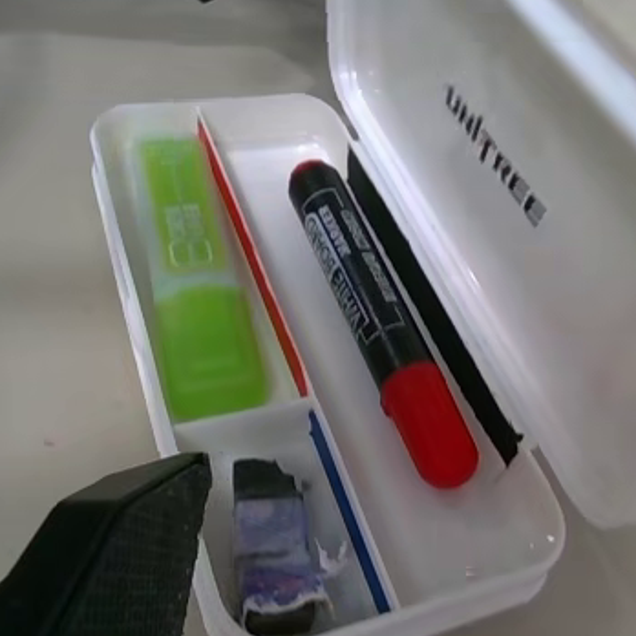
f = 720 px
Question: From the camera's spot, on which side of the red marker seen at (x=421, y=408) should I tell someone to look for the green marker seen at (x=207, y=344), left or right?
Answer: left

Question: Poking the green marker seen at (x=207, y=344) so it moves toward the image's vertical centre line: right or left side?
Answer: left

